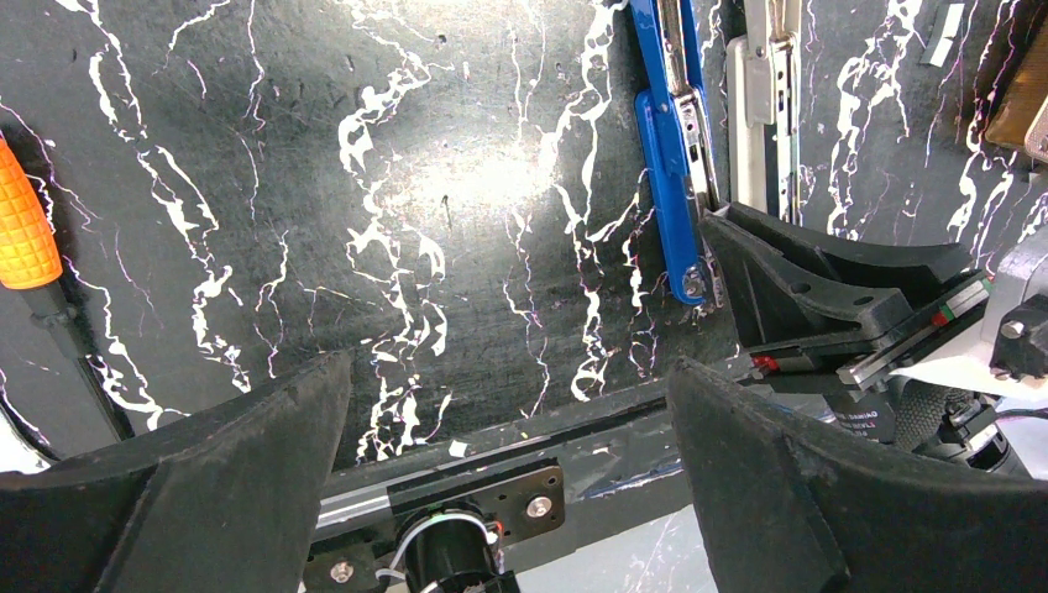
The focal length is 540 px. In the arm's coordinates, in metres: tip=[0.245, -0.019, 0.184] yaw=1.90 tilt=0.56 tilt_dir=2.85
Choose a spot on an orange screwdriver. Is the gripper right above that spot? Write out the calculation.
Orange screwdriver: at (31, 264)
Where the gripper would land: (405, 214)
Gap right in the image ≈ -0.164 m
Gap up in the image ≈ -0.002 m
Image right, in the arm's axes = (cos(yaw), sin(yaw)) = (cos(1.90), sin(1.90)) = (-0.323, 0.946)
Image up, in the arm's axes = (-sin(yaw), cos(yaw)) = (-0.946, -0.323)
Move = gap right × image right + gap up × image up = -0.164 × (-0.323, 0.946) + (-0.002) × (-0.946, -0.323) = (0.055, -0.154) m
New position = tip + move = (0.245, -0.019) + (0.055, -0.154) = (0.300, -0.173) m
Length of the move = √(0.055² + (-0.154)²) = 0.164 m
Lined up (within 0.02 m)? 0.164 ≥ 0.02, so no
